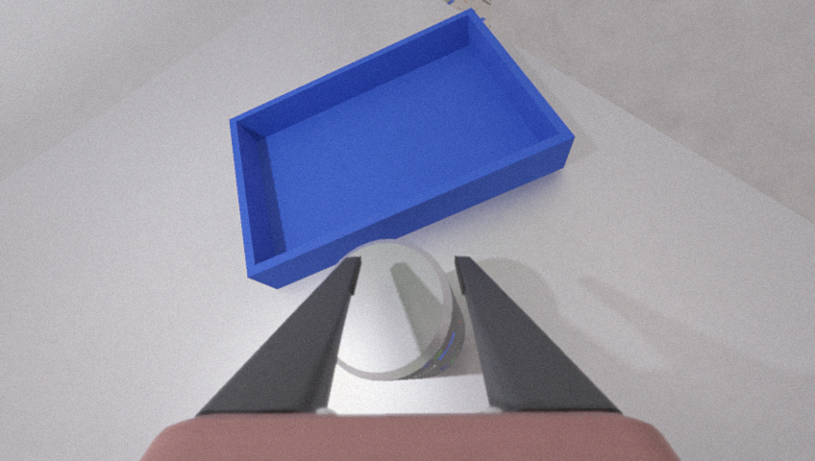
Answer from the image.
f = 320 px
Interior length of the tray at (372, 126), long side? 27.3 cm.
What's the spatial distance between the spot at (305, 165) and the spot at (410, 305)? 24.7 cm.
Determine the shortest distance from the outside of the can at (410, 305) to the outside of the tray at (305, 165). 4.7 cm.
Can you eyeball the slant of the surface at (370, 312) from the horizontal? 0 deg.
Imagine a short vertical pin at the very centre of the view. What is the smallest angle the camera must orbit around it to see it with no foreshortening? 63 deg.
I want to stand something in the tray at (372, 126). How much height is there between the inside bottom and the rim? 3.5 cm.
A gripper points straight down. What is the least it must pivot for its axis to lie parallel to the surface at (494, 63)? 0 deg.
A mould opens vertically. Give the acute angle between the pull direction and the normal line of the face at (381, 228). 90 deg.
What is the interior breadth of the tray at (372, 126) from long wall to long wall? 18.0 cm.
